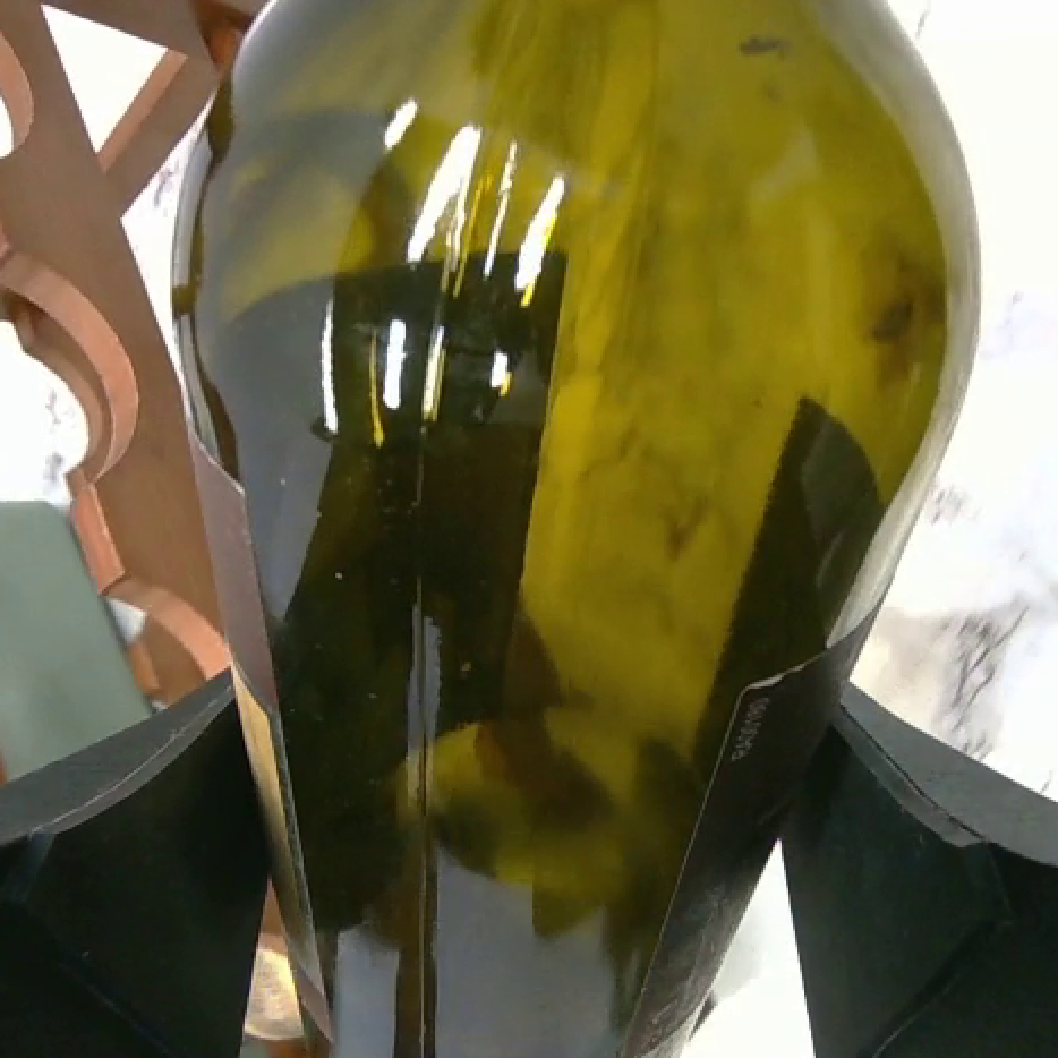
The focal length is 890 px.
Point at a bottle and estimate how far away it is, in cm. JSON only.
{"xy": [576, 300], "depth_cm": 6.0}
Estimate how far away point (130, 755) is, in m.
0.096
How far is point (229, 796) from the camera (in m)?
0.109
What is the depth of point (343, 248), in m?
0.061
